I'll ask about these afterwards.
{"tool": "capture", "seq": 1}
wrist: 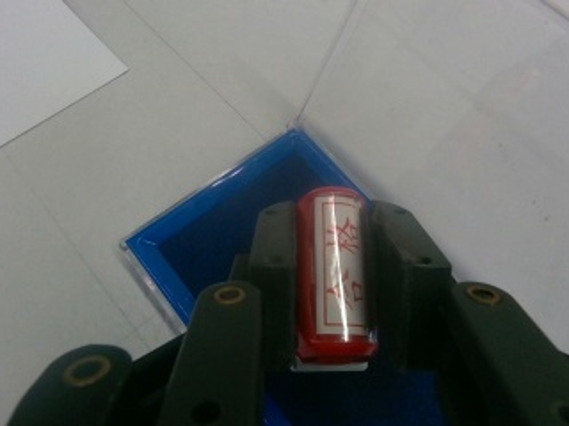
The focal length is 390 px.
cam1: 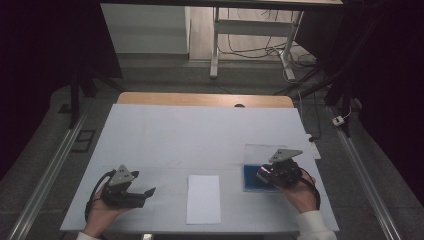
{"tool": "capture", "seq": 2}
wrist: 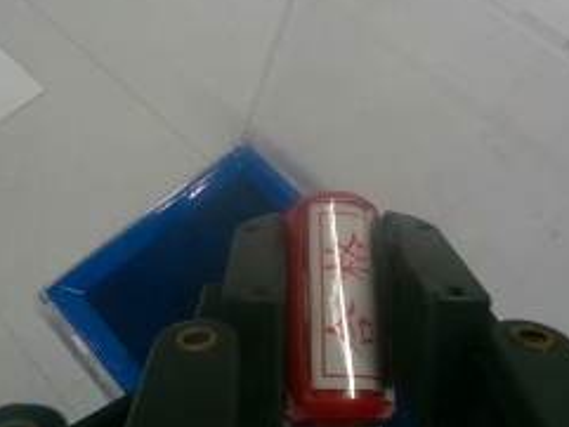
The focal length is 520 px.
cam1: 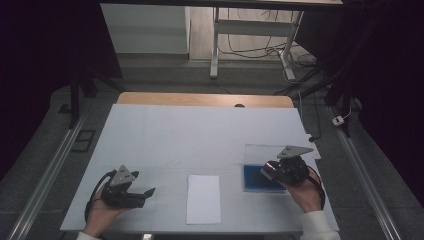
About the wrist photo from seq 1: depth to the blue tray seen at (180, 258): 14.0 centimeters
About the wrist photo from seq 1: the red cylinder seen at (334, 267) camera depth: 9.3 centimeters
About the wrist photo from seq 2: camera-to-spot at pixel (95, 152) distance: 20.1 centimeters
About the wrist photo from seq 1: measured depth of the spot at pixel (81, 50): 19.5 centimeters
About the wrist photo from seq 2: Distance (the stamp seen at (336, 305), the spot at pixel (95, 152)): 14.3 centimeters
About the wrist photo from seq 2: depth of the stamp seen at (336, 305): 9.2 centimeters
